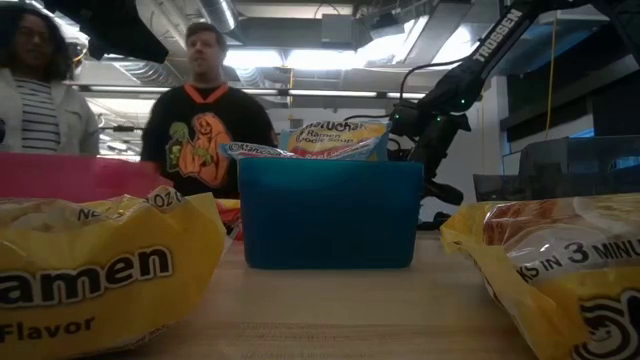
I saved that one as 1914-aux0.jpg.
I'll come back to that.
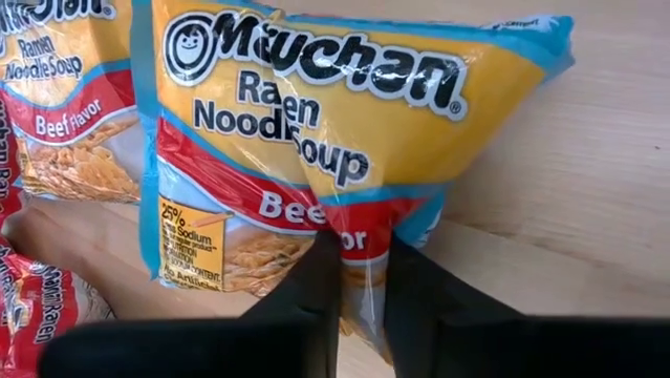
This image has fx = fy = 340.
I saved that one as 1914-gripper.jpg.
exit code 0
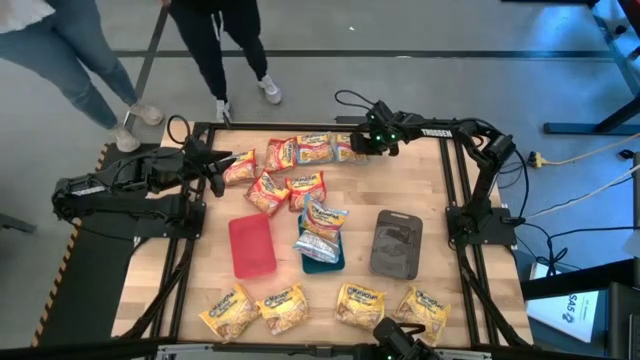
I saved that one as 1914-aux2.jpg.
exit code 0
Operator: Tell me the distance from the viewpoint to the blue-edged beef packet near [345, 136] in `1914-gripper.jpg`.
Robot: That's 3.3 in.
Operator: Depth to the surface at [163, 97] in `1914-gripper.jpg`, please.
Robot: It's about 4.2 in away.
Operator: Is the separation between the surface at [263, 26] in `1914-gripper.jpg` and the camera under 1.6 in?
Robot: No
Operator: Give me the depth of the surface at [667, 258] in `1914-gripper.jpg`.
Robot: About 3.9 in.
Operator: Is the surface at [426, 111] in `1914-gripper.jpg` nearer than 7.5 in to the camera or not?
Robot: Yes
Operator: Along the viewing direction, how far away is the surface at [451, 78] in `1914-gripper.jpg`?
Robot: I'd estimate 3.0 in.
